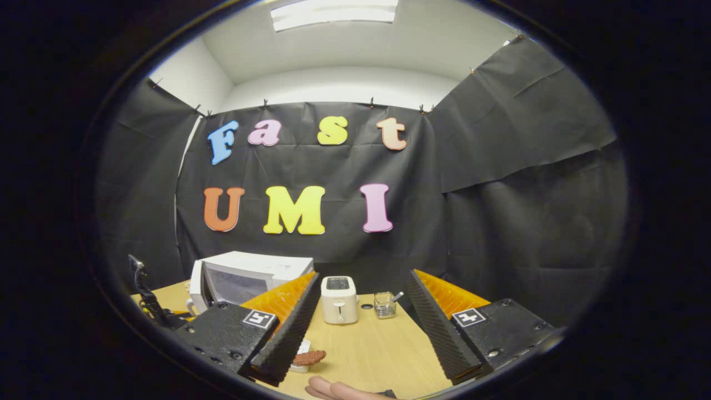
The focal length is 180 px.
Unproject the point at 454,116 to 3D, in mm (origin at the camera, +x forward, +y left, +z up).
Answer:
(869, -610, 615)

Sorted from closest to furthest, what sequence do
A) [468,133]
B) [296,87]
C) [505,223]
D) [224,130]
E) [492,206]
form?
[505,223]
[492,206]
[468,133]
[224,130]
[296,87]

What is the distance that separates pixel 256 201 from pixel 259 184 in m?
0.12

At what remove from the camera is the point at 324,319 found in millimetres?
520

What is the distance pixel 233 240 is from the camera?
864mm

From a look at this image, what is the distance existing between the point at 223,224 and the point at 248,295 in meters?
0.55

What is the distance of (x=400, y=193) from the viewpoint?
3.416 feet

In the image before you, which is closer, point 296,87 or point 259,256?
point 259,256

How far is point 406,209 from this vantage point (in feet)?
3.43

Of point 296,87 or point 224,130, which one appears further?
point 296,87

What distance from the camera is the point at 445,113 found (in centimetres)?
94.8

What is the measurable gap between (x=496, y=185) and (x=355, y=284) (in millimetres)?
947

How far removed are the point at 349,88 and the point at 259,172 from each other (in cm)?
138.0

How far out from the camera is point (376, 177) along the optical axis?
106.4 cm

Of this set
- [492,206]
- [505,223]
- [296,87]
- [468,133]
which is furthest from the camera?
[296,87]

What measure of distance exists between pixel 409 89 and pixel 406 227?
5.906 ft

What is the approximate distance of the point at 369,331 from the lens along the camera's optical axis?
462 millimetres

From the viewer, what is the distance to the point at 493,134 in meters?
0.60

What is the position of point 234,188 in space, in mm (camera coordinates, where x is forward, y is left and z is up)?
(923, 770, 111)

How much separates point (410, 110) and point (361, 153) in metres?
0.63

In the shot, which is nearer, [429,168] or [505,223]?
[505,223]

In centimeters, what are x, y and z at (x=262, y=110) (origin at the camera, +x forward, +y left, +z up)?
(103.2, 71.3, 79.4)

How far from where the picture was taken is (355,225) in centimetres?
100.1
